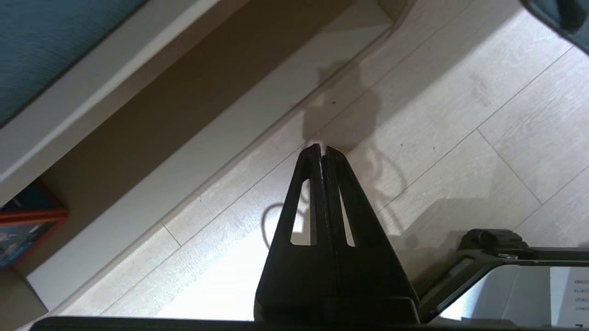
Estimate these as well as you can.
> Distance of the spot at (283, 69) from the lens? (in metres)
0.514 m
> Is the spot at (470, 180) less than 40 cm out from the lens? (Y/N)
N
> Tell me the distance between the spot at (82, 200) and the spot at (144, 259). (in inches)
6.2 in
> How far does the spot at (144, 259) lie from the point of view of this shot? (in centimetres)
58.4 cm
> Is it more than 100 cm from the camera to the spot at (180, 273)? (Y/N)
N
